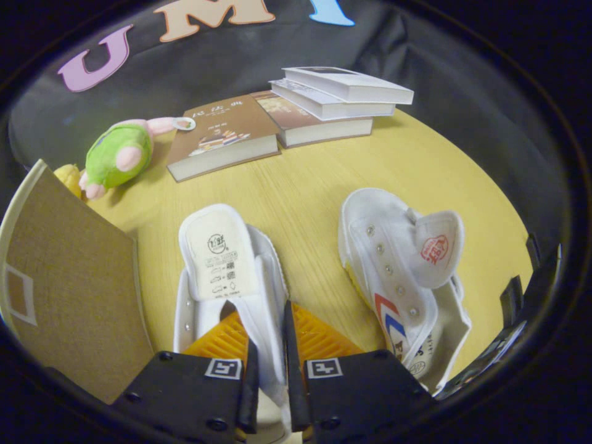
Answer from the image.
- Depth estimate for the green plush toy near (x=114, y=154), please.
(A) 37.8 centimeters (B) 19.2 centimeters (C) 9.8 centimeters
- (B) 19.2 centimeters
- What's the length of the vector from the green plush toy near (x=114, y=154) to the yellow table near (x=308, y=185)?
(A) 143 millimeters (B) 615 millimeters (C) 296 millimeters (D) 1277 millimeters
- (C) 296 millimeters
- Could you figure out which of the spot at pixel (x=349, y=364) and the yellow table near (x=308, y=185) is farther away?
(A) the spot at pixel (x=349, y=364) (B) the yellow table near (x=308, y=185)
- (B) the yellow table near (x=308, y=185)
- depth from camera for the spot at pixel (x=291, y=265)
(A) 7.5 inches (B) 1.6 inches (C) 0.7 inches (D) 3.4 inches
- (A) 7.5 inches
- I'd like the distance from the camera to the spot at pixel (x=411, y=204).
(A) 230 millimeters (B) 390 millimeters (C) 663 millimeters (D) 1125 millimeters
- (A) 230 millimeters
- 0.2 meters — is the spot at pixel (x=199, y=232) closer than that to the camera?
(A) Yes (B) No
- (A) Yes
